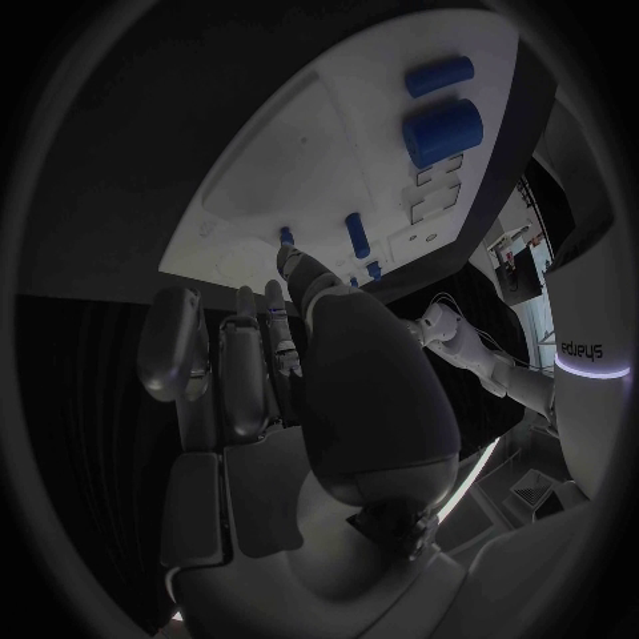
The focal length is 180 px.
- What's the extra depth of point (x=458, y=297) beyond point (x=282, y=188) (inches)? Return JSON.
- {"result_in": 39.0}
- What's the extra depth of point (x=163, y=264) beyond point (x=298, y=155) (inches)? Return JSON.
- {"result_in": 2.0}
- What's the extra depth of point (x=388, y=281) beyond point (x=296, y=196) (inches)? Return JSON.
- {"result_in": 13.7}
- How far are point (x=388, y=281) and point (x=163, y=264) from each other (inches)? Return JSON.
- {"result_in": 19.6}
- Find the depth of point (x=177, y=226). Give it in inches. Return JSON.
- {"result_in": 5.1}
